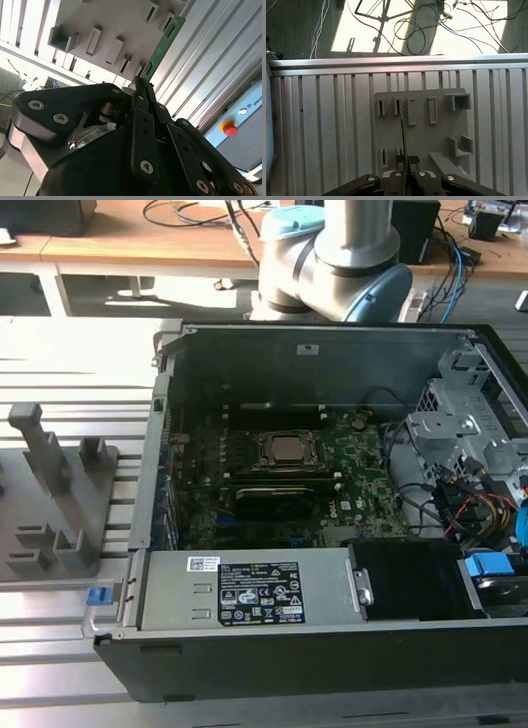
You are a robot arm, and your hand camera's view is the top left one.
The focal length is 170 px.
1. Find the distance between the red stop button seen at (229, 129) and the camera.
374 mm
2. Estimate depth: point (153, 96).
147 mm
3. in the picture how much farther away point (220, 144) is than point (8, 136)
349 mm
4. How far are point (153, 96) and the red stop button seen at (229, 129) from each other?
314 mm
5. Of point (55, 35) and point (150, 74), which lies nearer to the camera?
Point (150, 74)
